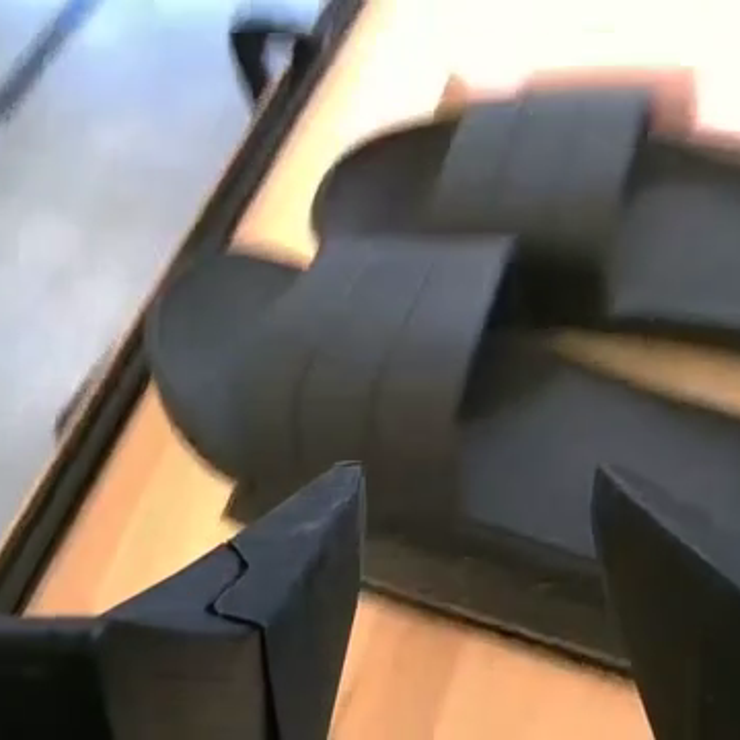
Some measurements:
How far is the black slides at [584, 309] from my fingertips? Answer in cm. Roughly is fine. Approximately 14 cm.
